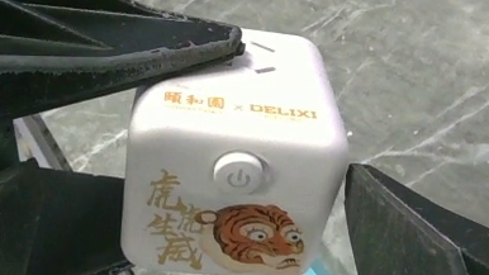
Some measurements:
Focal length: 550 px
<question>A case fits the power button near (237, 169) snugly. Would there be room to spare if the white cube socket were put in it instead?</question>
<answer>no</answer>
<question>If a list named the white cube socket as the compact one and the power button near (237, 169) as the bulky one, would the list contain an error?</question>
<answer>yes</answer>
